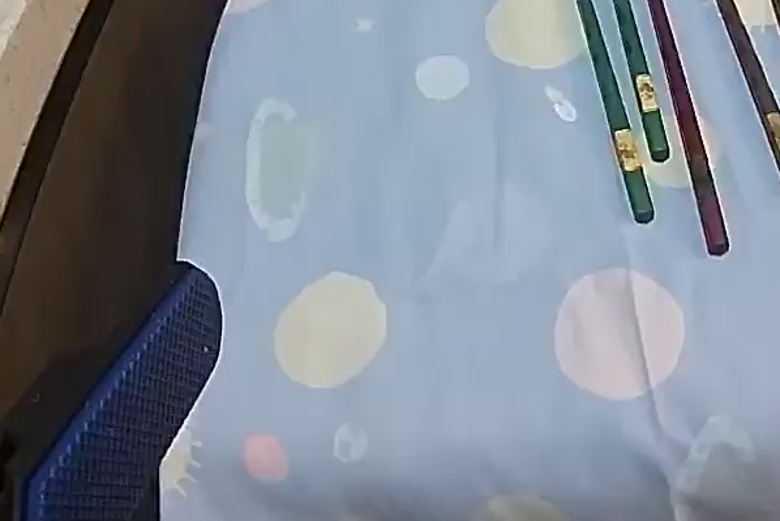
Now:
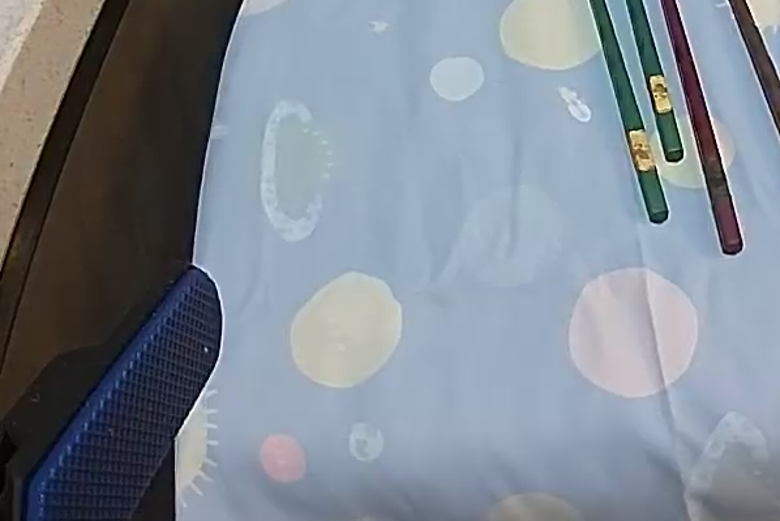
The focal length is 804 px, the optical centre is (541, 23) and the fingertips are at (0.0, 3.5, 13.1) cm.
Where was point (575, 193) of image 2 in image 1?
[560, 192]
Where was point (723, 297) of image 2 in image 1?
[710, 297]
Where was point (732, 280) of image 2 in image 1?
[718, 280]
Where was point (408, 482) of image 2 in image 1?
[393, 483]
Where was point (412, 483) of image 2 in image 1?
[397, 485]
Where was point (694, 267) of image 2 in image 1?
[680, 267]
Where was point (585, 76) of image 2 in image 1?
[570, 75]
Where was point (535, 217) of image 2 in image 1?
[520, 217]
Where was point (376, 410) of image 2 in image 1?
[360, 411]
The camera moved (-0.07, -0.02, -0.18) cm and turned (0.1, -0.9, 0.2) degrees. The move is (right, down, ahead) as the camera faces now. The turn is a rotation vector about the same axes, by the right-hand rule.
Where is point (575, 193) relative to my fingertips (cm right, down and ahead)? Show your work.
Same point in image 1: (560, 192)
Lens distortion: small
Without the rotation = (560, 192) rotated by (-0.1, 0.9, -0.2) degrees = (573, 193)
Disparity in x = 573 - 575 = -2 px, too small to triangulate
Depth ~ 30.8 cm
Right of the camera = (x - centre x) * depth / focal length = (575 - 541) * 30.8 / 804 = 1.3 cm
Down from the camera = (y - centre y) * depth / focal length = (193 - 23) * 30.8 / 804 = 6.5 cm
From the fingertips = (right, down, depth) - fingertips = (1.3, 6.5, 30.8) - (0.0, 3.5, 13.1) = (1.3, 3.0, 17.7) cm
Between the fingers? no
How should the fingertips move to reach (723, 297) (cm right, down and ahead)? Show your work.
Same point in image 1: (710, 297)
Lens distortion: too large to triangulate
Depth ~ 26.8 cm
Right of the camera ~ 6.4 cm
Down from the camera ~ 9.7 cm
From the fingertips = (right, down, depth) - fingertips = (6.4, 9.7, 26.8) - (0.0, 3.5, 13.1) = (6.4, 6.2, 13.7) cm
Between the fingers? no
